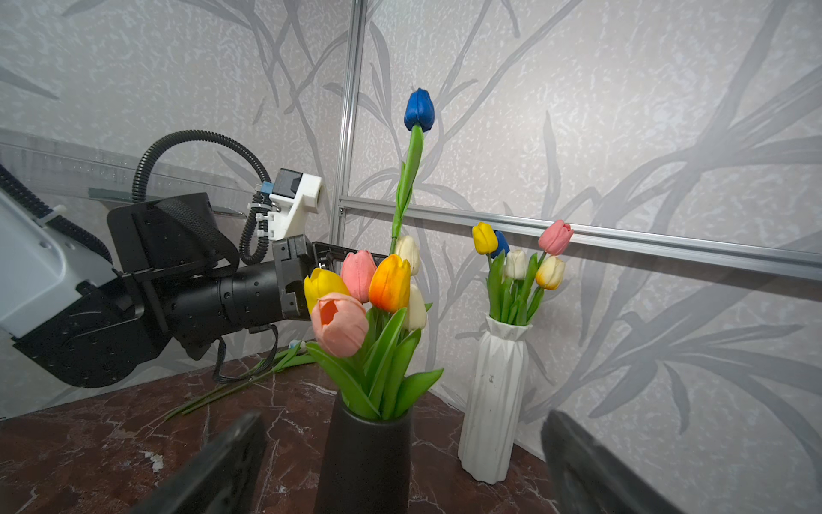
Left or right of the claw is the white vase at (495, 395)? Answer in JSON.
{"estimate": "right"}
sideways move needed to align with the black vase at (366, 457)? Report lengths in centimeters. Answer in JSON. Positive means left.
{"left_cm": 2.5}
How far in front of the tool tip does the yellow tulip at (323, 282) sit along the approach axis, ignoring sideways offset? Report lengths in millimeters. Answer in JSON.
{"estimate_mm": 120}
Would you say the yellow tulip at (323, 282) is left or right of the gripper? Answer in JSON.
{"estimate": "left"}
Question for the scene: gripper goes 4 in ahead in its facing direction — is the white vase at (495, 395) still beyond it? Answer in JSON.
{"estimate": true}
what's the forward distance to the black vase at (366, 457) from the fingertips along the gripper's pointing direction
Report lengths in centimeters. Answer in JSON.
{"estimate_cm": 7.9}
